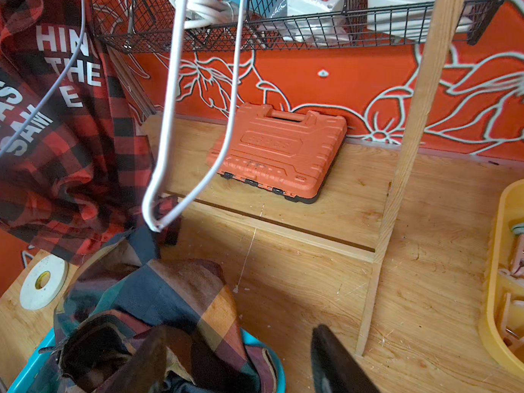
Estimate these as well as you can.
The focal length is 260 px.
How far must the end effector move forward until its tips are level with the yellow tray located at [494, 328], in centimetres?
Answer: 13
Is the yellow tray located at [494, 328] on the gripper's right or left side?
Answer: right
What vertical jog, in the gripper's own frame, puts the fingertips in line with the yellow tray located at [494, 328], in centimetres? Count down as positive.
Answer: 16
